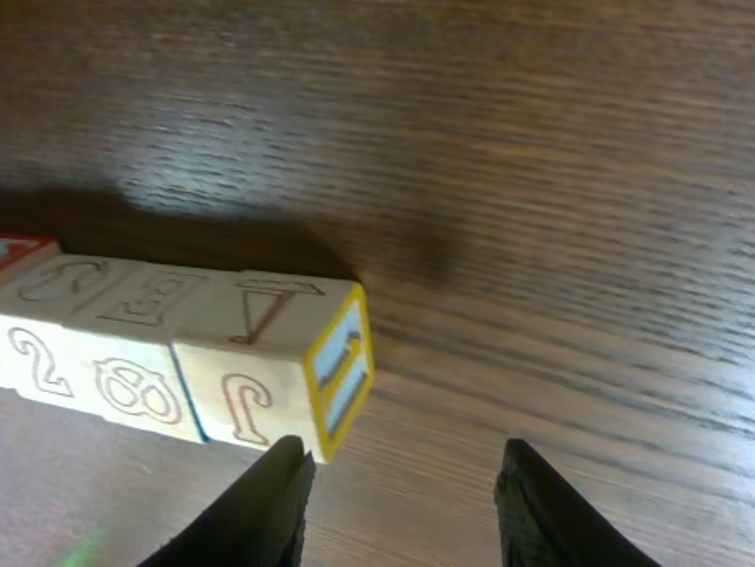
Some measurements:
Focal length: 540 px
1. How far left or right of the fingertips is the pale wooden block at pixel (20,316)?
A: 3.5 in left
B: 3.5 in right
A
